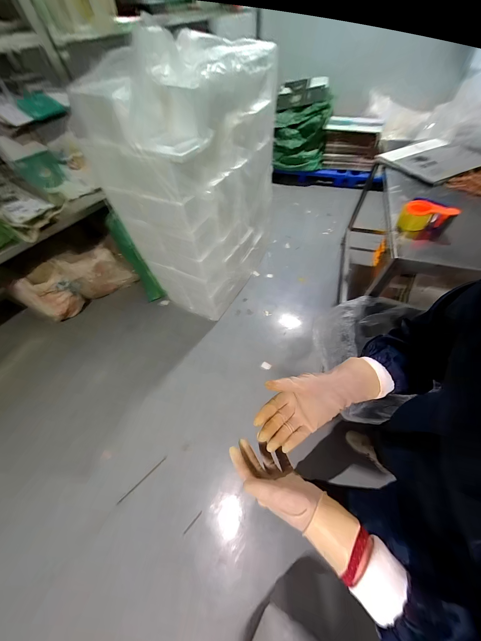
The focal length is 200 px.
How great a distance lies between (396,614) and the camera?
209 mm

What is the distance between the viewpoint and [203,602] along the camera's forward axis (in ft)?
2.823

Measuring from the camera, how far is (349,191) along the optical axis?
1.957 m

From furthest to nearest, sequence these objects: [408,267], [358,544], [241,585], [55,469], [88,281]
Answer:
[88,281] → [55,469] → [241,585] → [408,267] → [358,544]

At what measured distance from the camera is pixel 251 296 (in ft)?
5.395

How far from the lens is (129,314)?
1.612 meters

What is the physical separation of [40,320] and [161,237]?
3.996ft

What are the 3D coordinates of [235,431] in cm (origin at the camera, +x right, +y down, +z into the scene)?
(-2.6, 63.0, 116.3)

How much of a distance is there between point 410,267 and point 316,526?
83.4cm

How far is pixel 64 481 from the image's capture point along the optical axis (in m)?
1.114

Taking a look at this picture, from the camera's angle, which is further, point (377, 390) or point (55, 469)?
point (55, 469)

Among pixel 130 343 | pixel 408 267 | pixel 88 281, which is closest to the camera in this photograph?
pixel 408 267

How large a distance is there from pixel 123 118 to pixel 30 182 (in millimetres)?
857

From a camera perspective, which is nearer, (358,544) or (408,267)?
(358,544)

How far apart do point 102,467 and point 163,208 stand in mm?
1363

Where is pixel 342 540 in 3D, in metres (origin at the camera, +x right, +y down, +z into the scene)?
(0.121, 0.262, 0.244)

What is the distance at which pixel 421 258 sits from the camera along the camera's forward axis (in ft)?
2.305

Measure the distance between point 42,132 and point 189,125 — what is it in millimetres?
766

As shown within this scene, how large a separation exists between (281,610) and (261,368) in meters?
0.952

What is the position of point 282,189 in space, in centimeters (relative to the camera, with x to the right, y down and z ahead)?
(41.3, -129.5, 202.6)

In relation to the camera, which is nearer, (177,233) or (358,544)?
(358,544)

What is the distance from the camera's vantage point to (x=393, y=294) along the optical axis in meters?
1.152

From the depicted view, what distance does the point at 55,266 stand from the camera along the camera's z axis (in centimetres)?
130.9
